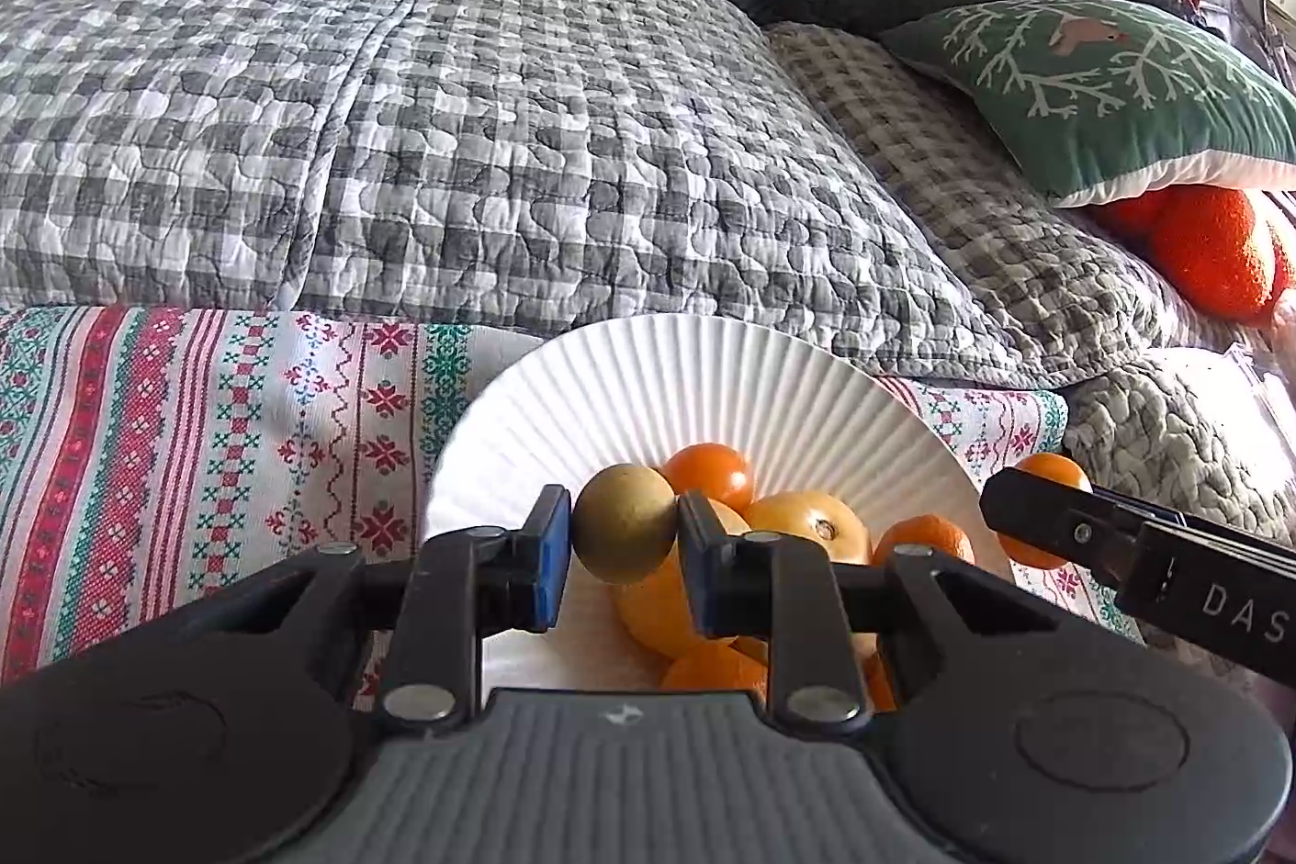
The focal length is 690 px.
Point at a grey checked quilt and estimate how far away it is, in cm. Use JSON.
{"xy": [323, 114], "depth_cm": 26.9}
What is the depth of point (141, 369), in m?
0.215
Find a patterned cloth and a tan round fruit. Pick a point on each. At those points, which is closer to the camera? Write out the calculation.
Patterned cloth: at (104, 465), depth ≈ 19.3 cm
Tan round fruit: at (625, 523), depth ≈ 14.0 cm
Compare the depths: 14.0 < 19.3
Closer to the camera: tan round fruit
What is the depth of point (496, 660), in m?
0.166
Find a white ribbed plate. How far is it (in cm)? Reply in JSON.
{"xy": [645, 387], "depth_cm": 25.7}
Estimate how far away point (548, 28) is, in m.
0.445
